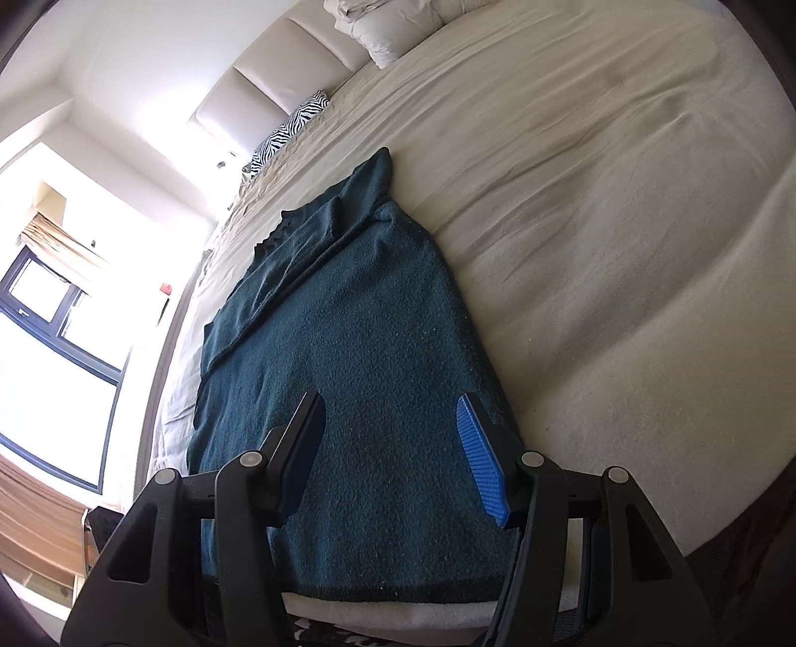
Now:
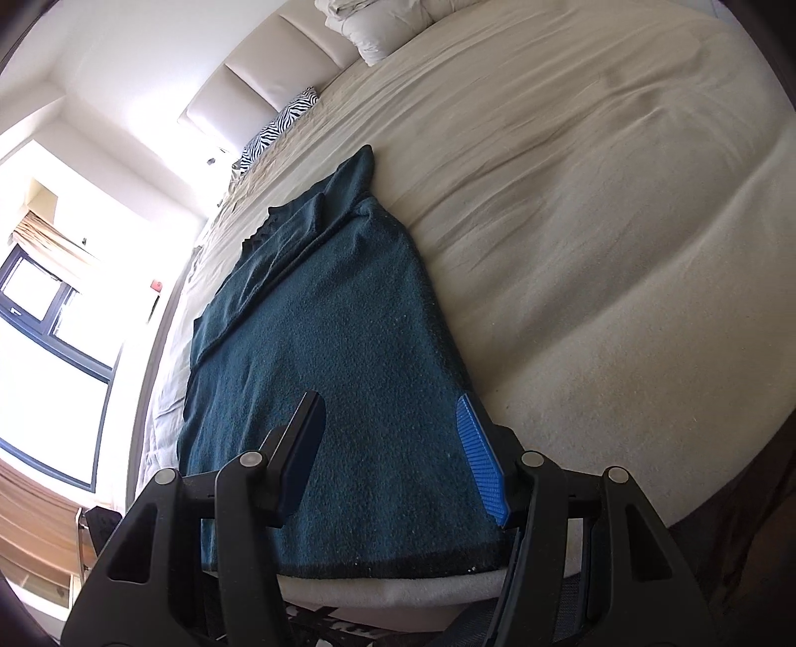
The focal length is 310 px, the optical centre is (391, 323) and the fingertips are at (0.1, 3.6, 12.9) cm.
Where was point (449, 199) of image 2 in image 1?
[477, 205]
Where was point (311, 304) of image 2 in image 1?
[330, 314]
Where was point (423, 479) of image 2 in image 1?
[456, 504]
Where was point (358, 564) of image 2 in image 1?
[384, 588]
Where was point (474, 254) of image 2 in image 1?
[507, 264]
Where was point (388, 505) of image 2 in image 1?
[418, 530]
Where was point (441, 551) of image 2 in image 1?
[476, 578]
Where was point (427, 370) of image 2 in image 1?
[460, 388]
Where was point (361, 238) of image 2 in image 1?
[383, 245]
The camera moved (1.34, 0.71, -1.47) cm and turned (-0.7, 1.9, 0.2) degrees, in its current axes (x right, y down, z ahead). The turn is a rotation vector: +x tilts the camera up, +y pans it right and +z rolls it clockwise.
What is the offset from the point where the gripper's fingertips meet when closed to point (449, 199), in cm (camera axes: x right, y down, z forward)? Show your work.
Same point in image 1: (477, 205)
Lens distortion: too large to triangulate
Depth ≈ 27.7 cm
Right of the camera ≈ 5.6 cm
Down from the camera ≈ -11.8 cm
Offset = (right, down, depth) − fingertips = (5.6, -11.8, 27.7) − (0.1, 3.6, 12.9) = (5.5, -15.4, 14.8) cm
Between the fingers? no
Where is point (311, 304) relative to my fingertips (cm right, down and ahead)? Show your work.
Same point in image 1: (330, 314)
Lens distortion: small
With the camera's turn undone = (330, 314) rotated by (0.7, -1.9, -0.2) degrees = (319, 310)
Disparity in x = 319 − 311 = 8 px, too small to triangulate
Depth ≈ 34.1 cm
Right of the camera = (x − centre x) × depth / focal length = (311 − 391) × 34.1 / 310 = -8.8 cm
Down from the camera = (y − centre y) × depth / focal length = (304 − 323) × 34.1 / 310 = -2.1 cm
Offset = (right, down, depth) − fingertips = (-8.8, -2.1, 34.1) − (0.1, 3.6, 12.9) = (-8.9, -5.7, 21.2) cm
Between the fingers? no
